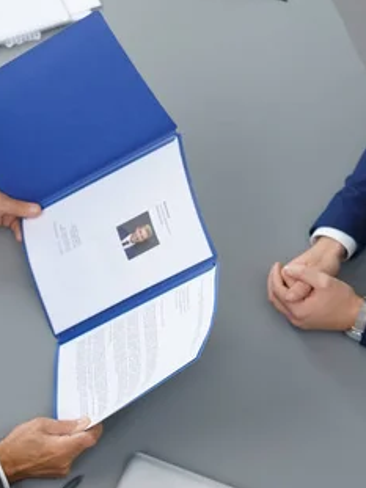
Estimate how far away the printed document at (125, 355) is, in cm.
132.9
